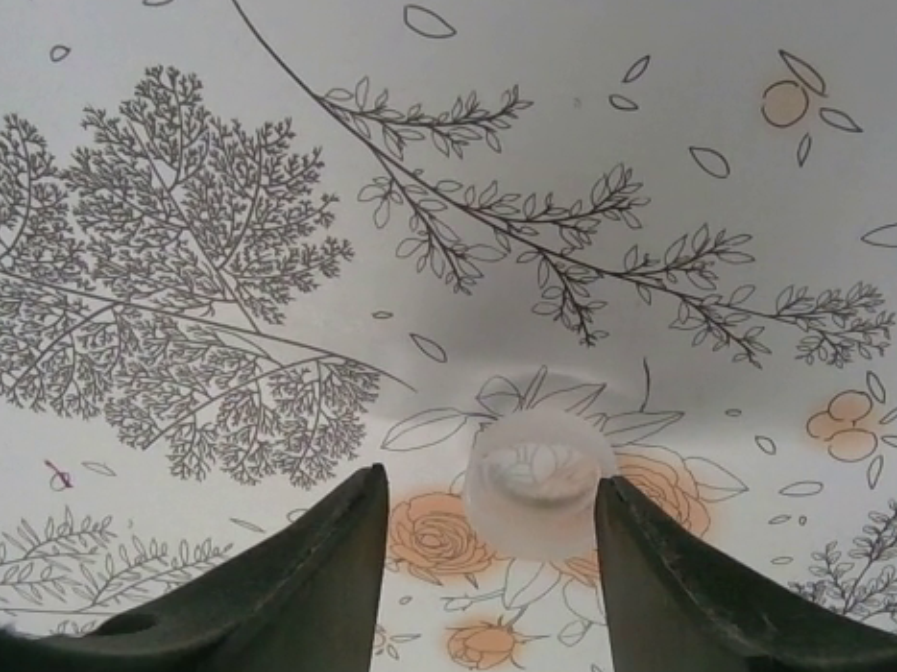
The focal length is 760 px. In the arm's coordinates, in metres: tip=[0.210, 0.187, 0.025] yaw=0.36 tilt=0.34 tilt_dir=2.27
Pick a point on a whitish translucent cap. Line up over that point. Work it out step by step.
Whitish translucent cap: at (540, 461)
Spot straight below the gripper: (499, 444)
Gap right in the image ≈ 0.009 m
Gap up in the image ≈ -0.004 m
Image right, in the arm's axes = (cos(yaw), sin(yaw)) = (cos(0.36), sin(0.36)) = (0.936, 0.352)
Image up, in the arm's axes = (-sin(yaw), cos(yaw)) = (-0.352, 0.936)
Move = gap right × image right + gap up × image up = 0.009 × (0.936, 0.352) + (-0.004) × (-0.352, 0.936) = (0.010, -0.001) m
Target = tip + move = (0.210, 0.187) + (0.010, -0.001) = (0.220, 0.186) m
Length of the move = √(0.010² + (-0.001)²) = 0.010 m
Already lined up (within 0.02 m)? 0.010 < 0.02, so yes
